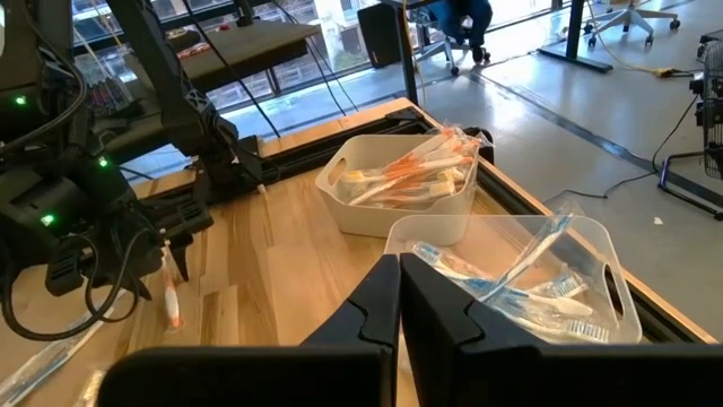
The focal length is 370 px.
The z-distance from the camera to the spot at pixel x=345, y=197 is 517 mm.
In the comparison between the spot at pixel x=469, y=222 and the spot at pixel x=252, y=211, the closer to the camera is the spot at pixel x=469, y=222.
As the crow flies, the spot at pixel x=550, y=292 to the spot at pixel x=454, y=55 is 3477 mm.
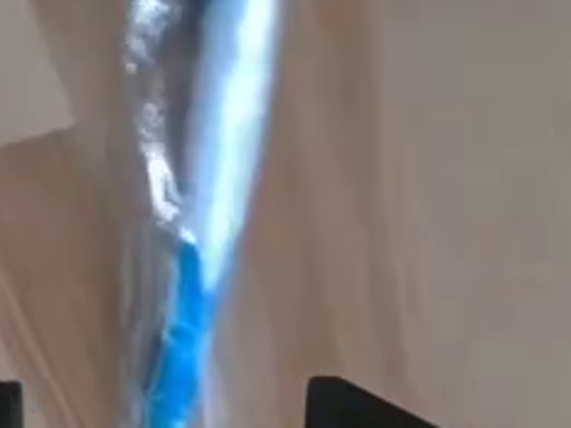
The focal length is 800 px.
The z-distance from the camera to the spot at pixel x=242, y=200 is 153 mm.
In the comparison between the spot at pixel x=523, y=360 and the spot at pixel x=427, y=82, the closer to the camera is the spot at pixel x=427, y=82.
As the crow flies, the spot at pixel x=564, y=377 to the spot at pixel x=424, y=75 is 82 mm.
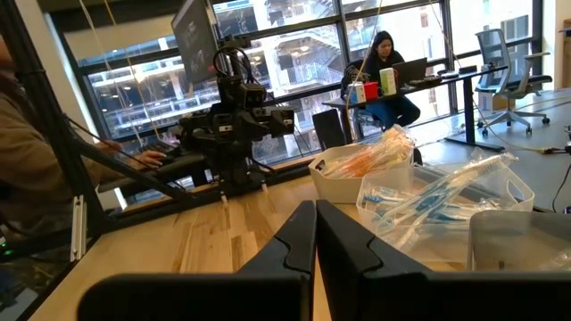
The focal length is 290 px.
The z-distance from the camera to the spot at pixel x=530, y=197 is 325 mm.
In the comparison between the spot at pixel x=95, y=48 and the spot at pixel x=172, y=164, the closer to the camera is the spot at pixel x=172, y=164.
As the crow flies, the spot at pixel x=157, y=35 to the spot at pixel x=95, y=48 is 673 mm.
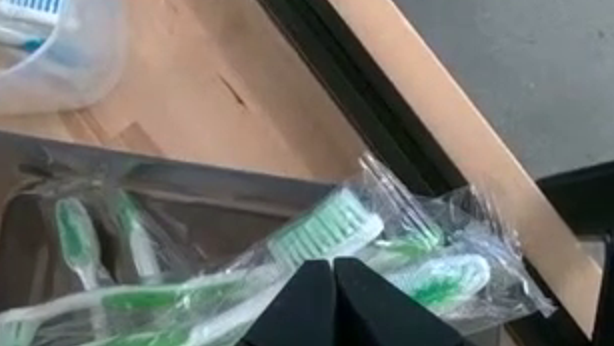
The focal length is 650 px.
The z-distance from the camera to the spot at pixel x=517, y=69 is 1118 mm.
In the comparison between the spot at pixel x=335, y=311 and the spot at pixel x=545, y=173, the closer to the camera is the spot at pixel x=335, y=311.
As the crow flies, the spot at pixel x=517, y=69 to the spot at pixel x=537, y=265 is 937 mm.
